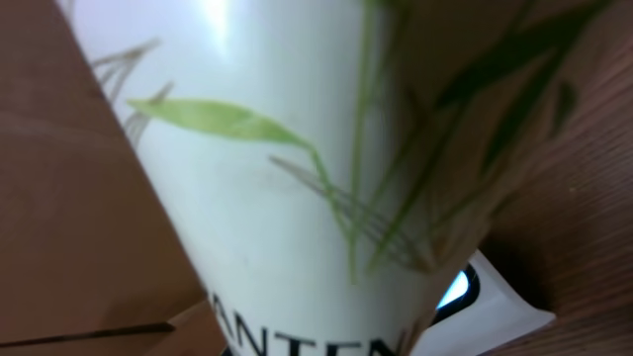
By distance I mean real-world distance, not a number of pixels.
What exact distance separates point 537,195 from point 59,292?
0.472m

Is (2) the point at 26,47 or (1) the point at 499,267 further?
(1) the point at 499,267

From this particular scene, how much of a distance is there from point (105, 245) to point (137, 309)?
8.42 inches

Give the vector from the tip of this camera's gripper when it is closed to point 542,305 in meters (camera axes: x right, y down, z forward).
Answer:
(0.145, 0.046, 0.106)

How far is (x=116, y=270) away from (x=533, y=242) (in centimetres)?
39.2

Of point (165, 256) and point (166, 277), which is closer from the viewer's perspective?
point (165, 256)

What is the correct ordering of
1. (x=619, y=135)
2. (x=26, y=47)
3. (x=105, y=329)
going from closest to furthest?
(x=26, y=47) → (x=619, y=135) → (x=105, y=329)

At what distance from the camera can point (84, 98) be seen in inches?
6.82

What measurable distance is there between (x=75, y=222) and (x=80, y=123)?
4.60 inches

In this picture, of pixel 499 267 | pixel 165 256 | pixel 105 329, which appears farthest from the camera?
pixel 105 329

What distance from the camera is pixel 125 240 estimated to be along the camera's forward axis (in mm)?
304

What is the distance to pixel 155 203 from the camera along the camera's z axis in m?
0.267

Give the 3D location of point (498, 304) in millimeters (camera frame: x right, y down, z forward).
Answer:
(97, 67, 167)

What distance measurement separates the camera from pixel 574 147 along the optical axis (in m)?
0.203

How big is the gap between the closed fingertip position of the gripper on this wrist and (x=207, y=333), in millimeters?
496

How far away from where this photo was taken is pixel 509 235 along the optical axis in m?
0.221

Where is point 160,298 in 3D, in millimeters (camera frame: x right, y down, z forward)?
(-215, 171, 449)

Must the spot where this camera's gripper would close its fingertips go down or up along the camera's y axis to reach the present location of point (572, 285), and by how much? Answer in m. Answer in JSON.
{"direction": "down", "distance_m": 0.031}

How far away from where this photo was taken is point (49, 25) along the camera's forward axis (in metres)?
0.140

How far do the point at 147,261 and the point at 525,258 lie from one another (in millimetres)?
353

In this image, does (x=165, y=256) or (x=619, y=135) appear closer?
(x=619, y=135)

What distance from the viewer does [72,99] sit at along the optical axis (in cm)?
17.1

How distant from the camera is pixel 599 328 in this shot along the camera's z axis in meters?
0.180

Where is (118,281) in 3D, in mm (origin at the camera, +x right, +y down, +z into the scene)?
(-228, 122, 371)

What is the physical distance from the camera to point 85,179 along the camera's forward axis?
0.224 meters

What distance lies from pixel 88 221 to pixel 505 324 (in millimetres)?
306

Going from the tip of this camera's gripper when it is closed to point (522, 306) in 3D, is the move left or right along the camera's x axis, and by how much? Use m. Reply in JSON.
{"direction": "right", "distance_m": 0.112}
